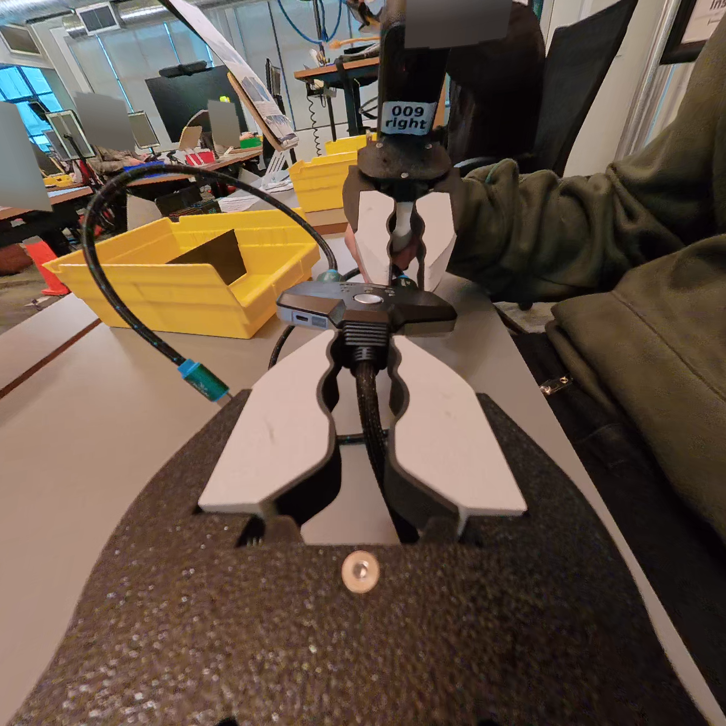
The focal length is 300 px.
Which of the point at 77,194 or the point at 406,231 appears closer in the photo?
the point at 406,231

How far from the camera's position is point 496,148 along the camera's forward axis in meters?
0.94

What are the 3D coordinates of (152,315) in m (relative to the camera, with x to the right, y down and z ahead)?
(-0.280, -0.064, 0.406)

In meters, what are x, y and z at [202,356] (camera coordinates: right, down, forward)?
(-0.194, -0.008, 0.369)

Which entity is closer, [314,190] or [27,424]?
[27,424]

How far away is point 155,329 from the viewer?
1.398 feet

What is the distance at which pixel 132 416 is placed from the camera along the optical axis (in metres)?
0.30

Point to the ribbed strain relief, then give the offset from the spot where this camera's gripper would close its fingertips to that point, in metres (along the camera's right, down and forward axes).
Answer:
(361, 334), offset (0.000, -0.002, -0.007)

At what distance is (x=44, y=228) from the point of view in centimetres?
159.2

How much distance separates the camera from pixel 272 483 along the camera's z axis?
67 mm

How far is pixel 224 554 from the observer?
5.2cm

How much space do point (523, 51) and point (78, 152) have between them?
11.410ft

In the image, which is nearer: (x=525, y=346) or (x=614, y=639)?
(x=614, y=639)

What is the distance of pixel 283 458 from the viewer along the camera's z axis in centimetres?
7.2

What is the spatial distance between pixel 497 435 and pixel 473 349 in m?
0.25

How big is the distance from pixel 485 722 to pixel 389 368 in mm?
91

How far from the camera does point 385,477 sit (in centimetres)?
7.9

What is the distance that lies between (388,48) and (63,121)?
3.82 metres

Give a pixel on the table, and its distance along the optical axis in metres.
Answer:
(98, 452), 0.271 metres
